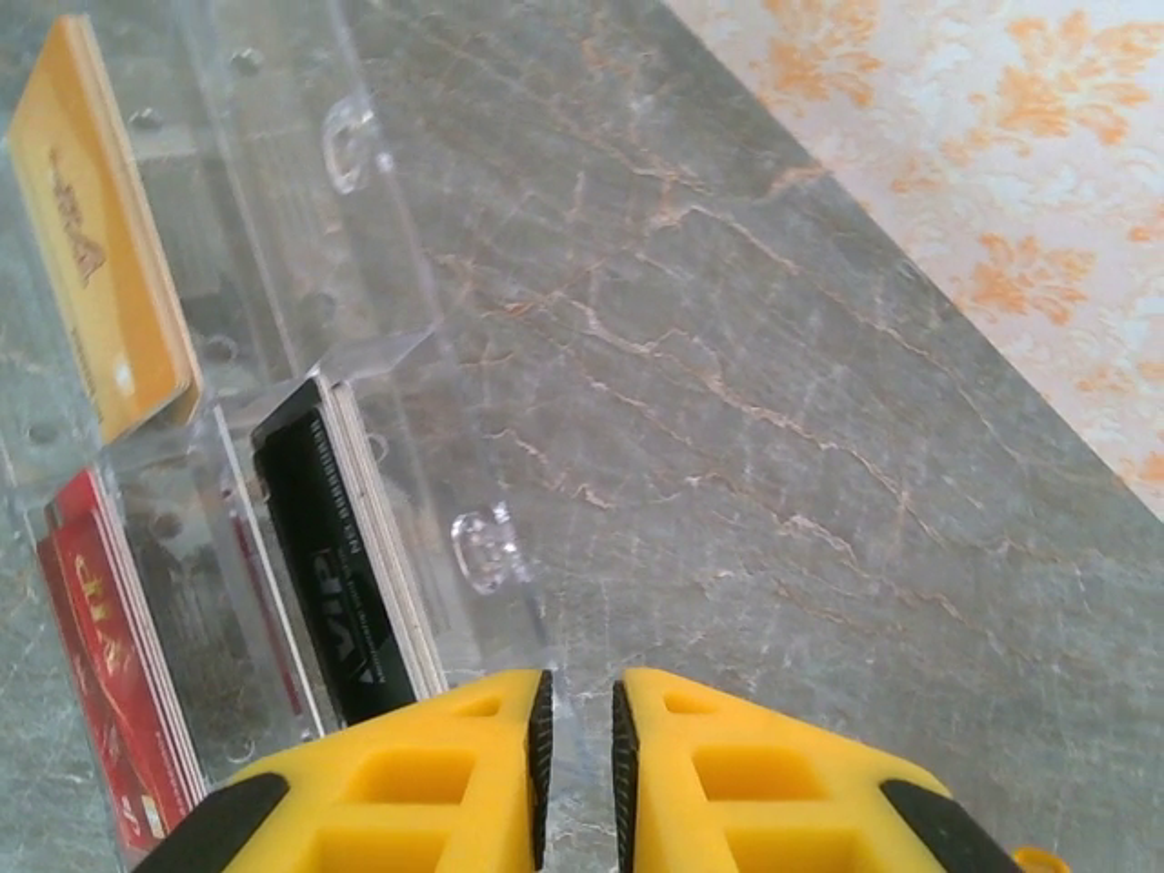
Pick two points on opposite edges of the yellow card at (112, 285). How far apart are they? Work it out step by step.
Physical span ≈ 8.6 cm
Endpoints: (39, 57), (154, 415)
Span in the image = √((154 - 39)² + (415 - 57)²) = 376 px
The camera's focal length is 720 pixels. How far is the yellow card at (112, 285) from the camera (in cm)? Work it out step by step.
Distance = focal length · physical span / span in the image = 720 · 8.6 / 376 = 16.5 cm
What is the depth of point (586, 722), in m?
0.25
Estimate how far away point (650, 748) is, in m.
0.07
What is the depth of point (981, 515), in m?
0.34
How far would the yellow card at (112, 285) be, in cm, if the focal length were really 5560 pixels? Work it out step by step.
Distance = focal length · physical span / span in the image = 5560 · 8.6 / 376 = 127.2 cm
